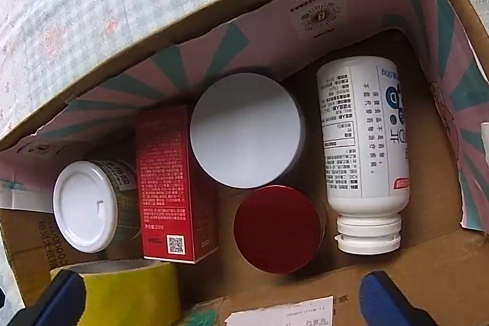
Estimate the true distance between the round white-lidded tub at <247, 125> and the white bottle at <367, 182>. I need it in cm. Round it.

7

How far off is the white bottle at <367, 182> from whoever took this picture? I need it in cm. Round it.

15

What's the grasp width for the round white-lidded tub at <247, 125>? I need it in cm. Round it.

7

